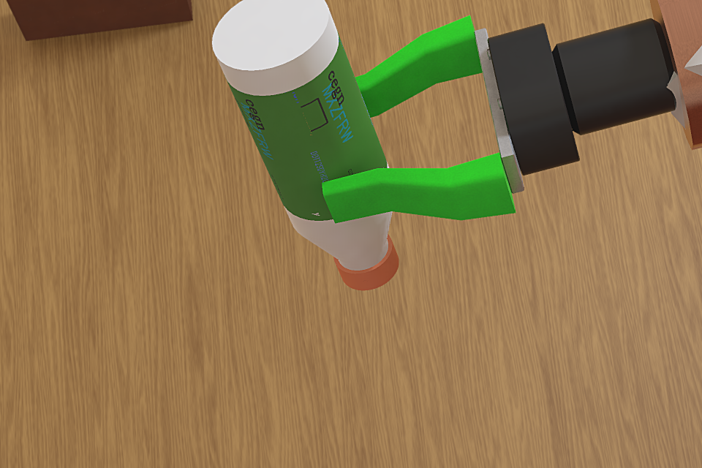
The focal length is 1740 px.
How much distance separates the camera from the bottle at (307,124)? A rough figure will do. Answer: 0.8 meters.
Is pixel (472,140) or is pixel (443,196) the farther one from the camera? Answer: Pixel (472,140).
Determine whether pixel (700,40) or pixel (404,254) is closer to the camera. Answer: Pixel (700,40).
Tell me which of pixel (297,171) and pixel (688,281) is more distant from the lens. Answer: Pixel (688,281).
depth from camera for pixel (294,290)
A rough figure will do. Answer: 1.9 meters.
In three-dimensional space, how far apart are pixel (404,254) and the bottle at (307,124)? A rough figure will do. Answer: 1.2 meters.
